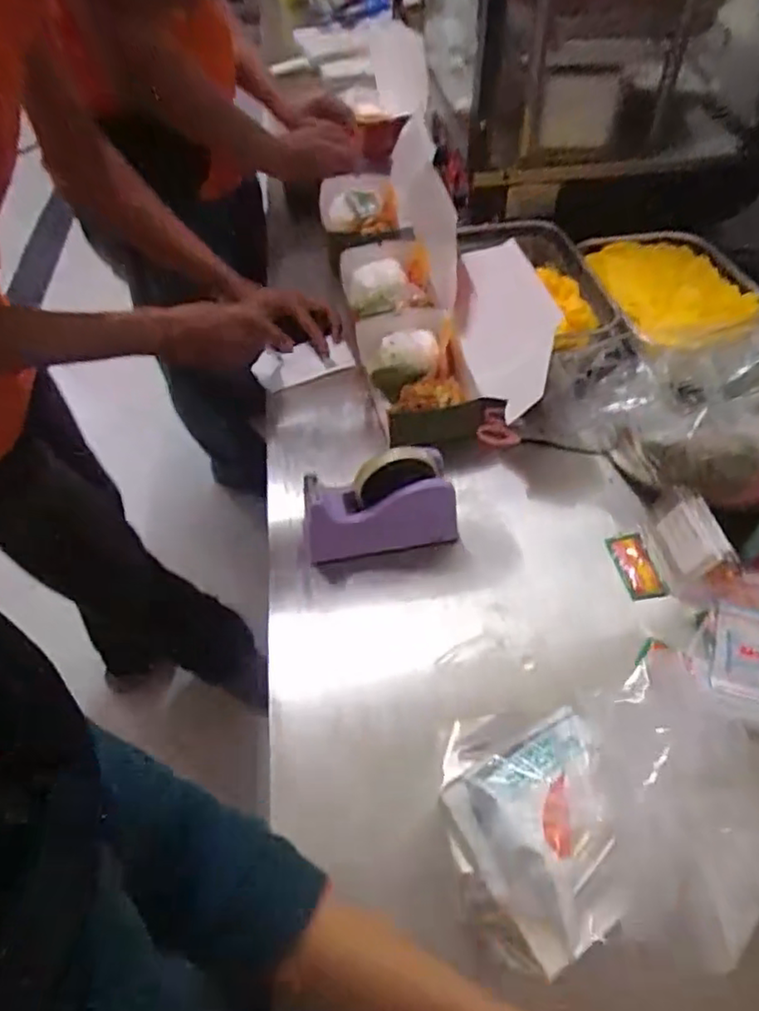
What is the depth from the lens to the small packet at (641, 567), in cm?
65.5
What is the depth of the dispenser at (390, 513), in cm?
65.0
